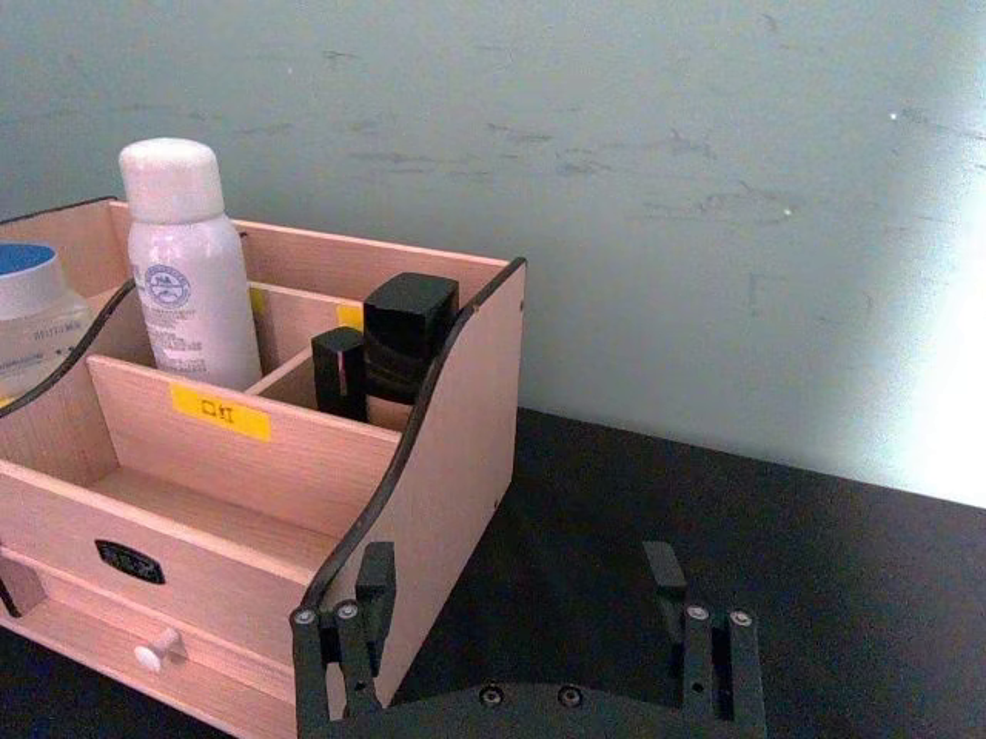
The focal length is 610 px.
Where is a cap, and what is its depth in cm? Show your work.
Pixel: (173, 185)
Endpoints: (125, 188), (217, 173)
Apparent size = √((217 − 125)² + (188 − 173)²) = 93 px
True size ≈ 3.5 cm
Depth = focal length × true size / apparent size = 610 × 3.5 / 93 = 23.0 cm
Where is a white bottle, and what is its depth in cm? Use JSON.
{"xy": [187, 253], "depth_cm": 24.2}
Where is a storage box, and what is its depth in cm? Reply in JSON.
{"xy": [231, 507], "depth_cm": 27.0}
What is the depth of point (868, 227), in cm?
32.4
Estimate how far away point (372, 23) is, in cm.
36.2
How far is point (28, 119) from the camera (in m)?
0.488
